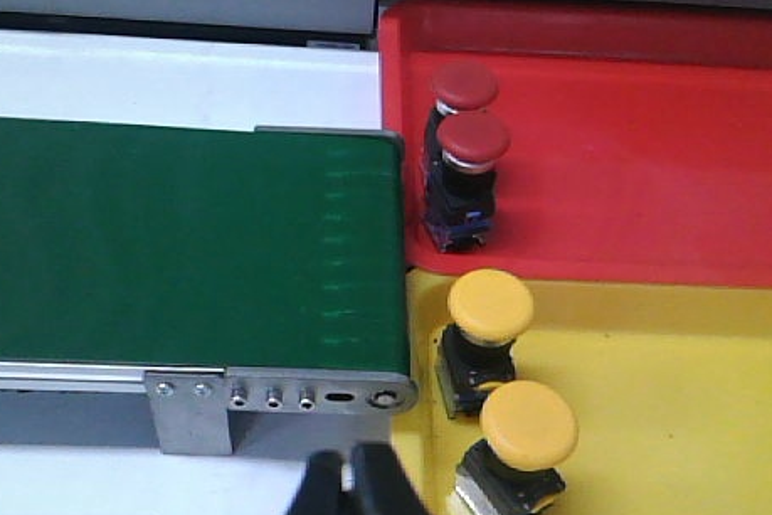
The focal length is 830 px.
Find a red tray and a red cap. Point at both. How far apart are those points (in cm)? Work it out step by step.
Red tray: at (693, 147), depth: about 53.9 cm
Red cap: at (461, 83), depth: about 44.9 cm
Gap in the image plane: about 16.3 cm
Depth gap = 53.9 - 44.9 = 9.0 cm
Distance = sqrt(gap in the image plane^2 + depth gap^2) = sqrt(16.3^2 + 9.0^2) = 18.6 cm
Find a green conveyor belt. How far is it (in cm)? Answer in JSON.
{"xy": [21, 239], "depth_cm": 37.8}
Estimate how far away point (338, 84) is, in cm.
56.9
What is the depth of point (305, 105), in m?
0.554
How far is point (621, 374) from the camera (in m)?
0.424
